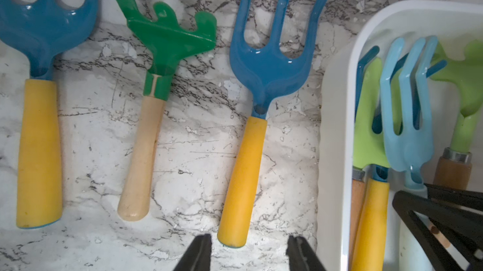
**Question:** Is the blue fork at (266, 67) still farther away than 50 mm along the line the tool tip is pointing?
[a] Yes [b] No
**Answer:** a

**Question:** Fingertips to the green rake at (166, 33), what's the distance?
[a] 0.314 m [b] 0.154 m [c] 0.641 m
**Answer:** b

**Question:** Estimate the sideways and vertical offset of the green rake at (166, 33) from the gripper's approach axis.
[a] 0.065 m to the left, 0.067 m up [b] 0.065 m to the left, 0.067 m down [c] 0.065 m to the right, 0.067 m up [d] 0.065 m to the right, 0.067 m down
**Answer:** a

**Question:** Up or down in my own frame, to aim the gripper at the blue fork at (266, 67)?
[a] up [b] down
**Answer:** a

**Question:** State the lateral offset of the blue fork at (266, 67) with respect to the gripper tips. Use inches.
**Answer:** 0.6 in to the right

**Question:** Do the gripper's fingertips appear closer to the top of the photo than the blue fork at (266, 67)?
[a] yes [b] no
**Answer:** b

